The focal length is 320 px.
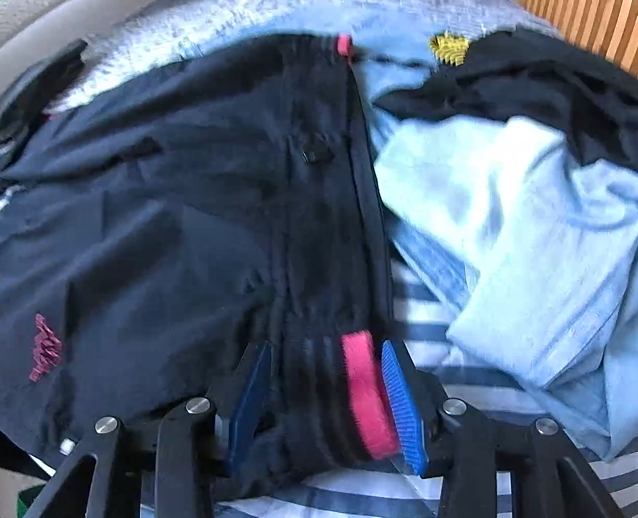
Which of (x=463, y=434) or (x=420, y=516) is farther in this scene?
(x=420, y=516)

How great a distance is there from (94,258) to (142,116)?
0.15 metres

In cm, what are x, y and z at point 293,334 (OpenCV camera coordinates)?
(-1.1, 3.3, 13.9)

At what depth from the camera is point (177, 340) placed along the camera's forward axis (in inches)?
5.49

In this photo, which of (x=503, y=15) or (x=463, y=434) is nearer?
(x=463, y=434)

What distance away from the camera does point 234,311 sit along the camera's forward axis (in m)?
0.15

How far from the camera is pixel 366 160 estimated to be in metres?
0.19

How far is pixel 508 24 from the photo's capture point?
0.38 meters

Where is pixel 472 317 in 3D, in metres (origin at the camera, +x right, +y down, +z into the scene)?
(0.061, 0.023, 0.117)

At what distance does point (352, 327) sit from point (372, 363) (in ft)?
0.07

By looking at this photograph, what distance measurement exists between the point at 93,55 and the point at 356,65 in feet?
2.33

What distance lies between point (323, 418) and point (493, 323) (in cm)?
7.5

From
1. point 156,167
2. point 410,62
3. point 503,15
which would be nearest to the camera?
point 156,167

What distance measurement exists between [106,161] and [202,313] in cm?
18.5

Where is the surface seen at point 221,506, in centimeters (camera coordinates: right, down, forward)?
(-4.3, 10.7, 10.4)

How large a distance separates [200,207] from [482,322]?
6.57 inches

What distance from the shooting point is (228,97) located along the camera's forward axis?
0.25 meters

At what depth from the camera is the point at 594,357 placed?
9.1cm

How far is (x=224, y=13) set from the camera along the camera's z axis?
0.46m

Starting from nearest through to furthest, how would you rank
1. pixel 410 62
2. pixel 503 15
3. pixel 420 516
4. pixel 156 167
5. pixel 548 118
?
1. pixel 420 516
2. pixel 548 118
3. pixel 156 167
4. pixel 410 62
5. pixel 503 15

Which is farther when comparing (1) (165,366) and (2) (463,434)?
(1) (165,366)

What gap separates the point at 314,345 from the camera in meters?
0.14

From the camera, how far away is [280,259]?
163 millimetres
